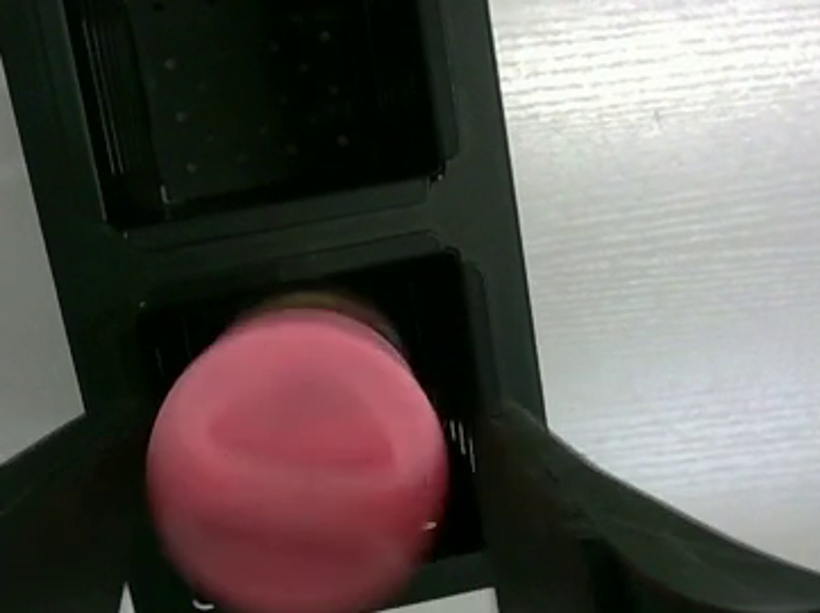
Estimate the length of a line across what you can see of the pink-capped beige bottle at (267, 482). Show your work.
Real size ≈ 4.4 cm
Endpoints: (160, 540), (427, 398)
Size in pixels = √((427 - 160)² + (540 - 398)²) = 302 px
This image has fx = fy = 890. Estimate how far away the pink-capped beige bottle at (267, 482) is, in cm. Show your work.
Distance from the camera = focal length · real size / size in pixels = 890 · 4.4 / 302 = 13.0 cm
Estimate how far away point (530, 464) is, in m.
0.11
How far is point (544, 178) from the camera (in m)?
0.33
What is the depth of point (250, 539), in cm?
12.5
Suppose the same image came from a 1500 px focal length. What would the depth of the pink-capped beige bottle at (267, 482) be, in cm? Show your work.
Distance from the camera = focal length · real size / size in pixels = 1500 · 4.4 / 302 = 21.9 cm
